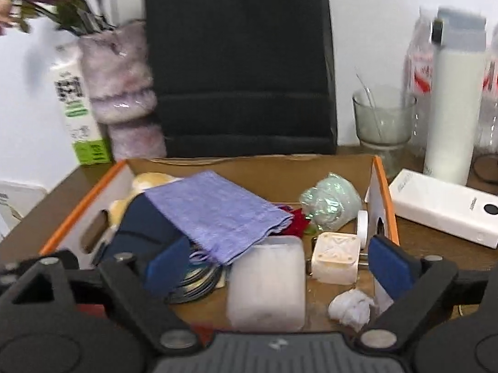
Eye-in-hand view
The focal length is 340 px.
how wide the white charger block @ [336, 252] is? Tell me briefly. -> 43 mm
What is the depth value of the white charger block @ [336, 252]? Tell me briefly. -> Estimated at 304 mm.
